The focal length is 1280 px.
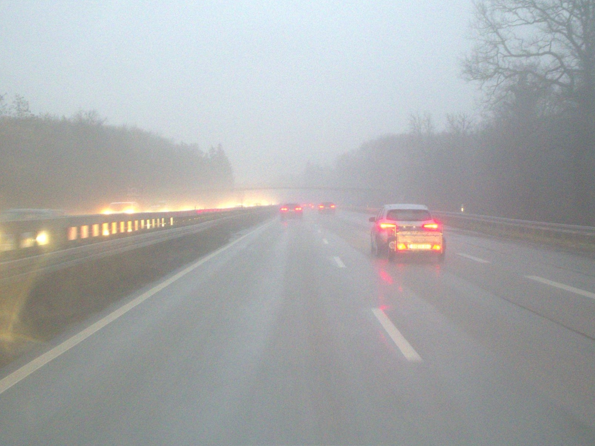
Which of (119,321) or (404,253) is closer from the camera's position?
(119,321)

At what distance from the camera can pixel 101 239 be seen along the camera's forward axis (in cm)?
2538

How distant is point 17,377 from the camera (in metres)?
10.7

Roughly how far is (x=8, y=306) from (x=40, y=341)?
3.54m

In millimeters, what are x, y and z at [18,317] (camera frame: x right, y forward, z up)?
(-3298, 15138, -1104)

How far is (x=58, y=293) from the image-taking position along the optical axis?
1764 centimetres

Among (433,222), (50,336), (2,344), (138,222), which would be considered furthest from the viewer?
(433,222)

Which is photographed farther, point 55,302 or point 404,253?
point 404,253

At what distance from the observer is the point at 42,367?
11644 millimetres

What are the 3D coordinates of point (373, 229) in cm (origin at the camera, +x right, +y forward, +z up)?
(191, 3194, -17)

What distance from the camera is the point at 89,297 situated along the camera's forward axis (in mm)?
18984

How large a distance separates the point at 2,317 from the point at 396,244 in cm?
1869

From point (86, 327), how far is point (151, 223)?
704 inches

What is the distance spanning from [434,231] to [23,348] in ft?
74.5

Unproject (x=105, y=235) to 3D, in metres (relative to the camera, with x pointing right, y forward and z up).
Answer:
(-3.80, 25.35, -0.24)

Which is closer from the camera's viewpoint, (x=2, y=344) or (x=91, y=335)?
(x=2, y=344)

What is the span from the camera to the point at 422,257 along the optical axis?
104 ft

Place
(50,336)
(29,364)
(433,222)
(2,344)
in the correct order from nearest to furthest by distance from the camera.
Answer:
(29,364) → (2,344) → (50,336) → (433,222)

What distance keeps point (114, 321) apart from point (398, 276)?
16.4 m

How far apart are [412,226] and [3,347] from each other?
22.6m

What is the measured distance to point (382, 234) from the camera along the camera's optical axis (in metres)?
31.9

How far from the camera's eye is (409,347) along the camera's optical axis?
13.7 metres

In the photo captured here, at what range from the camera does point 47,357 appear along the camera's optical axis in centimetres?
1222
